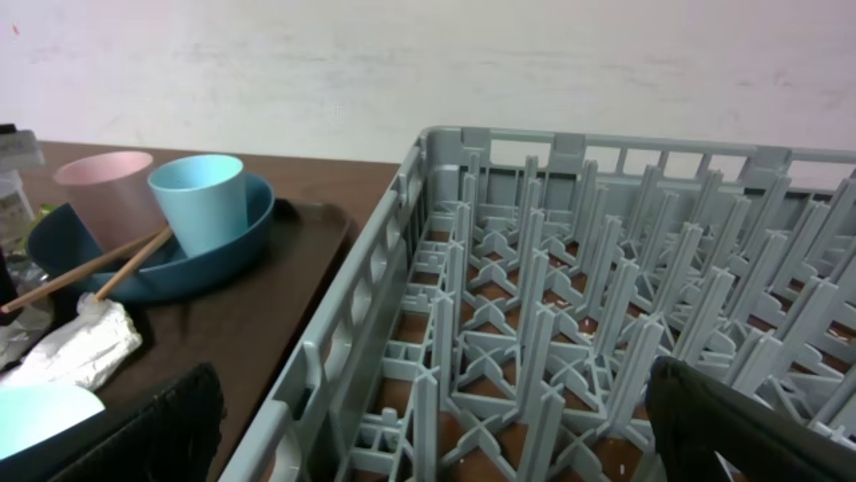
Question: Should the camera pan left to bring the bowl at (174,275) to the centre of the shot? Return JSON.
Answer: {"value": "yes"}

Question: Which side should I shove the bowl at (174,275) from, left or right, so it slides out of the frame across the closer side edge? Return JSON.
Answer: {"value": "right"}

